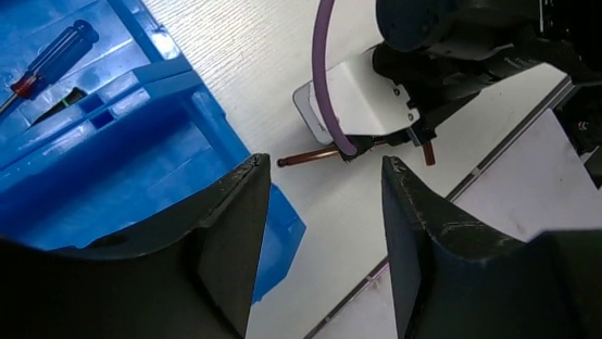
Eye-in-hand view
**Question:** Within the frame, could more equal-width items be lined up side by side to the right of the blue bin at pixel (148, 139) than to its left?
A) yes
B) no
**Answer:** A)

**Question:** If the robot turned its wrist camera as little as possible so that the blue bin at pixel (148, 139) ended up dead centre, would it turn right or left?
A) right
B) left
**Answer:** B)

